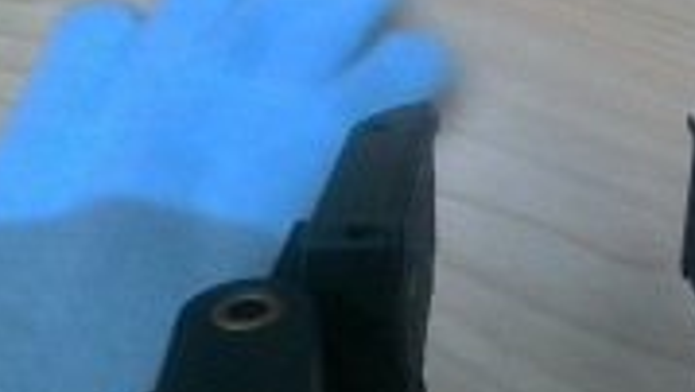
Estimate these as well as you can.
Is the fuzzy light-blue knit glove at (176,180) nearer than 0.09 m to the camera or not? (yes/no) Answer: No
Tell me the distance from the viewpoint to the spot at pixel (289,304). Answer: The camera depth at the spot at pixel (289,304) is 0.071 m.
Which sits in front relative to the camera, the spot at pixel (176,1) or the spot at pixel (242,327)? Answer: Of the spot at pixel (176,1) and the spot at pixel (242,327), the camera is closer to the spot at pixel (242,327).
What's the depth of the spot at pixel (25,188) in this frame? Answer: The spot at pixel (25,188) is at a depth of 0.178 m.
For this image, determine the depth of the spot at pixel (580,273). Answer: The spot at pixel (580,273) has a depth from the camera of 0.159 m.
